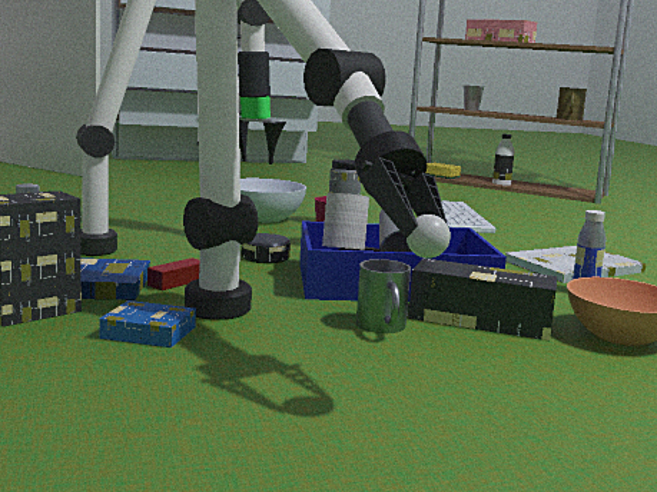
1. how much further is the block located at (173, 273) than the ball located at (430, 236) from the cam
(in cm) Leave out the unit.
40.5
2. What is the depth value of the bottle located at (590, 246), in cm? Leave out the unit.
114.4
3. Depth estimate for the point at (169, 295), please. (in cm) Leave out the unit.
106.2
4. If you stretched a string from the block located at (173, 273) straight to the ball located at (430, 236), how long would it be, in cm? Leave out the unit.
52.0
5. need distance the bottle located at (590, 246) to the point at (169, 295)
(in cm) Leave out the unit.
65.7
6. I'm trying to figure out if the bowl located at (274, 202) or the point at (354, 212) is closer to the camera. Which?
point at (354, 212)
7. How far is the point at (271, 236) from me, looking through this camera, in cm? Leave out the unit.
129.7
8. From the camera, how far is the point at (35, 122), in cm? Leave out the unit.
204.2
